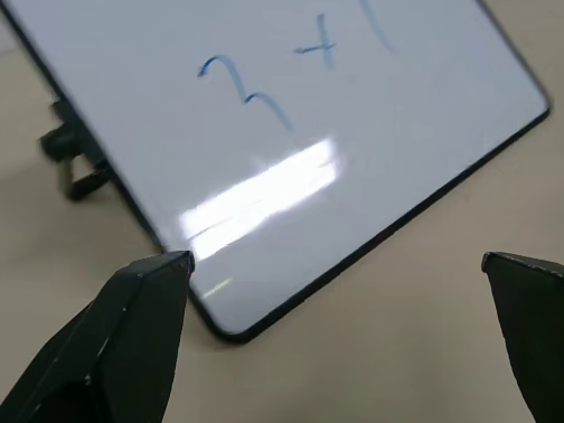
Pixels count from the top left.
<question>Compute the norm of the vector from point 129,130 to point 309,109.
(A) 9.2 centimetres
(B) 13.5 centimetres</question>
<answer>(A)</answer>
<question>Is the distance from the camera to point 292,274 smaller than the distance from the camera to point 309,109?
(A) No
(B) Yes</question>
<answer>(B)</answer>
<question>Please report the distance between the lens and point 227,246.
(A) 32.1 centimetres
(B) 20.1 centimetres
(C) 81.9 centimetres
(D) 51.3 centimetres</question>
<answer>(B)</answer>
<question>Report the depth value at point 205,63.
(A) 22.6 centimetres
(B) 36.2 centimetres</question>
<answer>(A)</answer>
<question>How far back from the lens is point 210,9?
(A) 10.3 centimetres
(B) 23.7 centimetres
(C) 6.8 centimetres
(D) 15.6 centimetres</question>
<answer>(B)</answer>
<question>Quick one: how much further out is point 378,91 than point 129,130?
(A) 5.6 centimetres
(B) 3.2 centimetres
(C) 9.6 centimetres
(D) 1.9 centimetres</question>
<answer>(A)</answer>
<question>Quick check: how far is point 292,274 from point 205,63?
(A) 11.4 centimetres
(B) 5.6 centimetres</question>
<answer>(A)</answer>
